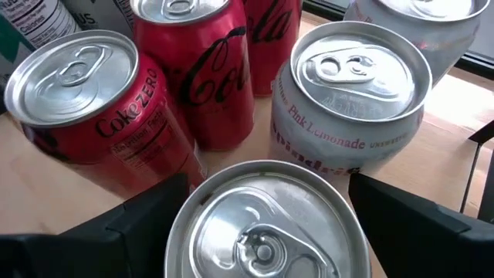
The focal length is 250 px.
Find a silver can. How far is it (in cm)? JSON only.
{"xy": [266, 223], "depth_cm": 7.2}
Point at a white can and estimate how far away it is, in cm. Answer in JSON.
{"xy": [353, 80], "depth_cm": 9.7}
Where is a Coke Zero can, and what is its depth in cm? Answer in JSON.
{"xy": [86, 97], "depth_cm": 10.0}
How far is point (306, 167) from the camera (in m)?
0.113
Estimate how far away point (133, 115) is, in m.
0.104
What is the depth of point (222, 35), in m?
0.127
